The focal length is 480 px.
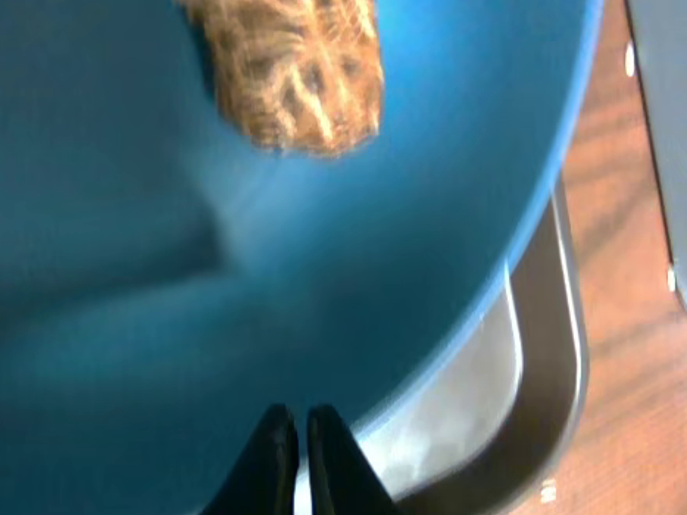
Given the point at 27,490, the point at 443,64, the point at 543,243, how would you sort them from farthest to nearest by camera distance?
the point at 543,243 > the point at 443,64 > the point at 27,490

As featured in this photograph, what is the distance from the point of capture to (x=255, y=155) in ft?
0.391

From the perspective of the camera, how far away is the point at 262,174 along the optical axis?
12.0 centimetres

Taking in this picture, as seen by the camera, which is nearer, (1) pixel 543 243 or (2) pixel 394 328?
(2) pixel 394 328

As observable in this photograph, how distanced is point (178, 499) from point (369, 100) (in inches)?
3.62

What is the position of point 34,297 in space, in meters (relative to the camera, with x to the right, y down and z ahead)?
(-0.072, 0.009, 0.105)

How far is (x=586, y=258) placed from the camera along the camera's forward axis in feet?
0.577

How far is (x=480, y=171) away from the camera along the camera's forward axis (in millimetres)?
113

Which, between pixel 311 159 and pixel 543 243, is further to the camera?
pixel 543 243

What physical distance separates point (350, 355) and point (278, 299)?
0.075 feet

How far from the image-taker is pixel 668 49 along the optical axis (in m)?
0.162

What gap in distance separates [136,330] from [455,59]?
99 millimetres

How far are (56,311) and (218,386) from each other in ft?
0.139

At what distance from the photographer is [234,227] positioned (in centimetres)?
12.0

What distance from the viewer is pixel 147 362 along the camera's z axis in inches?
4.29

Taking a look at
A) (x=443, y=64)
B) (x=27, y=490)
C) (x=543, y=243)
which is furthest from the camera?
(x=543, y=243)

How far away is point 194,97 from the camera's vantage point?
0.375ft

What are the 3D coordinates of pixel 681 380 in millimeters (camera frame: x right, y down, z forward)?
(136, 50, 204)

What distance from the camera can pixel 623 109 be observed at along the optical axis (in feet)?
0.560

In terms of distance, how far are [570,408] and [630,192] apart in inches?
3.11

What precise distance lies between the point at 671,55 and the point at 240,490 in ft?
0.598

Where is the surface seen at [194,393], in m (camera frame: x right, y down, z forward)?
(-0.034, 0.031, 0.105)

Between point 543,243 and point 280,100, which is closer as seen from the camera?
point 280,100
